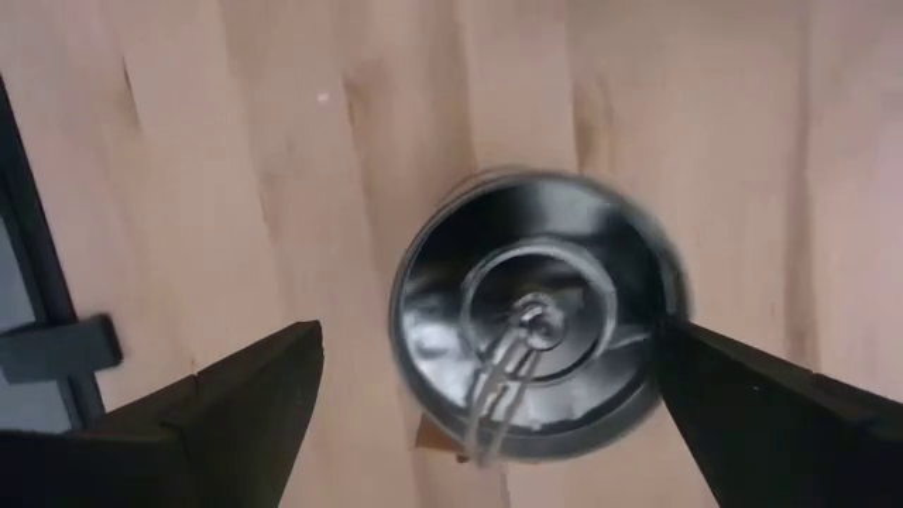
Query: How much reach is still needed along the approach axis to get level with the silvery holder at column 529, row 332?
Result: 0.7cm
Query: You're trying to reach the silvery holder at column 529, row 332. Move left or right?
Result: right
